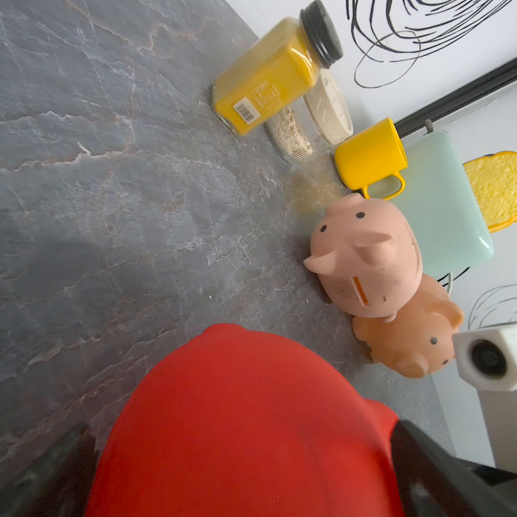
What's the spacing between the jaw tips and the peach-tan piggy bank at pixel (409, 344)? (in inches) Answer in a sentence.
The gap from the gripper tips to the peach-tan piggy bank at pixel (409, 344) is around 11.8 in.
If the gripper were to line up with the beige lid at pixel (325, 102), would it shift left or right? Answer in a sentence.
In this image, the beige lid at pixel (325, 102) sits on the gripper's right.
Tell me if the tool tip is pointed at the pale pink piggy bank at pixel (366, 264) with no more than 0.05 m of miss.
no
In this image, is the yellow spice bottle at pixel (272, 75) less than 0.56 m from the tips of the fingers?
yes
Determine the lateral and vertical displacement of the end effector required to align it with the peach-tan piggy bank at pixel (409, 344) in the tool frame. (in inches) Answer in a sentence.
To center the peach-tan piggy bank at pixel (409, 344) on the tool axis, the gripper moves 7.1 in right and 5.8 in down.
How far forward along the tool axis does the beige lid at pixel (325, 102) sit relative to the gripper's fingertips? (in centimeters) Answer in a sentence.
The remaining forward travel before the fingers are even with the beige lid at pixel (325, 102) is 27.8 cm.
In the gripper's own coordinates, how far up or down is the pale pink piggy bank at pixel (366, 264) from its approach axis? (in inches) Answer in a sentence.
The gripper's vertical error to the pale pink piggy bank at pixel (366, 264), expressed in its own frame, is 2.0 in down.
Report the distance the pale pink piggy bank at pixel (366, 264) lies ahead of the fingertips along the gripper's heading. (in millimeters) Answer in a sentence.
For the fingertips to be even with the pale pink piggy bank at pixel (366, 264), the arm must advance 182 mm.
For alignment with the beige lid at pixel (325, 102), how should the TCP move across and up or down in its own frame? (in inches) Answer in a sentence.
The alignment correction needed for the beige lid at pixel (325, 102) in the gripper frame is 3.3 in right and 2.7 in up.
